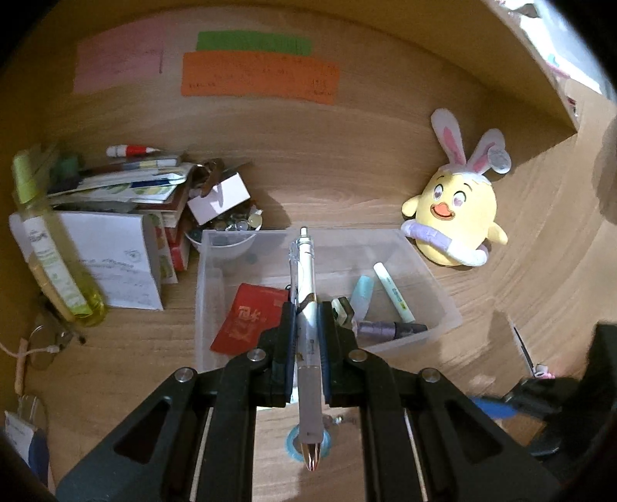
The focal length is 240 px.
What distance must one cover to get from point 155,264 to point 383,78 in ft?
1.287

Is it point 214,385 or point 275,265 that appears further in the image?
point 275,265

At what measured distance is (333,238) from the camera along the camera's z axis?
0.295 m

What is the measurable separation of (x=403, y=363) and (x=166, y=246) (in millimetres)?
311

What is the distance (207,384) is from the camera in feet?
0.224

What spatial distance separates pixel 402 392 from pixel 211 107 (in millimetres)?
334

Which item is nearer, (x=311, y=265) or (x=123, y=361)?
(x=311, y=265)

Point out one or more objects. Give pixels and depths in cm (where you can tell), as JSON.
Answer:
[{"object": "clear rectangular plastic bin", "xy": [443, 297]}, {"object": "pale blue capped marker", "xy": [362, 293], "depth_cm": 29.6}, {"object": "yellow spray bottle", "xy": [57, 251]}, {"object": "pale green highlighter", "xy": [393, 293], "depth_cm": 30.7}, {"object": "dark purple marker", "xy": [389, 329], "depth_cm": 24.8}, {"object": "wooden desk", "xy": [347, 174], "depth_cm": 37.3}]

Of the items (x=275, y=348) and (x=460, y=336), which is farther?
(x=460, y=336)

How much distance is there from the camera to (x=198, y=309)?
0.566 ft

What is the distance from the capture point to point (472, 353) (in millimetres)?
258

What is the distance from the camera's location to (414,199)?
0.428m

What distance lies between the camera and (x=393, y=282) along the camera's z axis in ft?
1.051

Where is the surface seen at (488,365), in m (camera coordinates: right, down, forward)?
(0.263, 0.168, 0.240)

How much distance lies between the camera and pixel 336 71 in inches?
10.01

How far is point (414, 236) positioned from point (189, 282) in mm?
352

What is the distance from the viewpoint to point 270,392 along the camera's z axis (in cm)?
6.6

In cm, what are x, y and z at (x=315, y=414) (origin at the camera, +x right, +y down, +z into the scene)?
(0.3, 7.7, 9.1)
